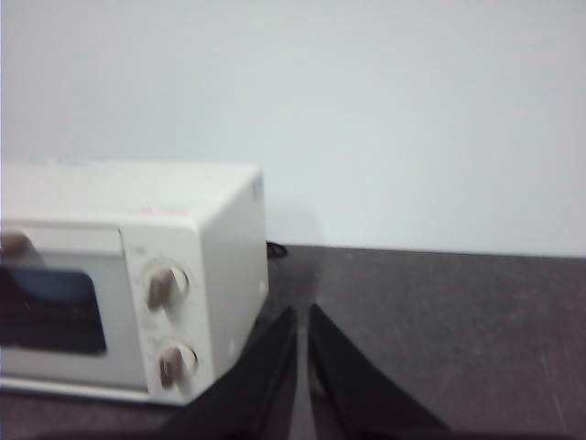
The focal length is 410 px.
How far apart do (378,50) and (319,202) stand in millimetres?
263

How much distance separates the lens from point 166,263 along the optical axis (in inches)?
12.53

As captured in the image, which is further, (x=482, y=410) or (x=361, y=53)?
(x=361, y=53)

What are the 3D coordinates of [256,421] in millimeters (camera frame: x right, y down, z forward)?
(-7, 33, 68)

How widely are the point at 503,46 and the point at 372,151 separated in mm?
240

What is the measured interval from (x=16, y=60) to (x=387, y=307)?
2.433 feet

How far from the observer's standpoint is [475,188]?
2.253 ft

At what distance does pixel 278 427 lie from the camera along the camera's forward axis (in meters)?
0.087

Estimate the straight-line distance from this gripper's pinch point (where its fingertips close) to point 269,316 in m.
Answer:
0.440

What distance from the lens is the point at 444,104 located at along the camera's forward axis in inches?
25.45

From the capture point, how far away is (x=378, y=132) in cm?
67.5

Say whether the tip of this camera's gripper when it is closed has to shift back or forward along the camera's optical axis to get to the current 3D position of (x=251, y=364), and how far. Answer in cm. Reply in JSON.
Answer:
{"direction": "back", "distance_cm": 3.7}

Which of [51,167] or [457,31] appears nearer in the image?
[51,167]

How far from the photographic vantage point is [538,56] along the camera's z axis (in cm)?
60.6

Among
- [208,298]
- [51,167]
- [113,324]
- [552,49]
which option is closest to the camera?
[208,298]

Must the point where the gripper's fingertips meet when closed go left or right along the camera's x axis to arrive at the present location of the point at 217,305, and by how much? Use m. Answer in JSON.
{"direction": "left", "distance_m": 0.071}

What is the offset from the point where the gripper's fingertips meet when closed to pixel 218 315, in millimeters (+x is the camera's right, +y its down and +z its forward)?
(-71, 54, 232)

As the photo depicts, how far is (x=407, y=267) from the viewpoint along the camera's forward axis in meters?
0.680

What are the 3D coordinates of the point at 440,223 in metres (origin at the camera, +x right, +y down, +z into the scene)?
(0.244, 0.008, 0.717)

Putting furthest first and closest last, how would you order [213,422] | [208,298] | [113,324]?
[113,324]
[208,298]
[213,422]

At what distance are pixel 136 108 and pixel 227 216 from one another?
1.483ft

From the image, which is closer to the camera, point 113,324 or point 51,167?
point 113,324

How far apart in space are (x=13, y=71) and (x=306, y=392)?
73.0cm

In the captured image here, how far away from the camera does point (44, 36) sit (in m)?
0.691

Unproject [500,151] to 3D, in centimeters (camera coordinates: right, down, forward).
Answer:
(31.8, -10.7, 66.1)

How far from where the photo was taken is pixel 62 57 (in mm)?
699

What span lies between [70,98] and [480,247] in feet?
2.495
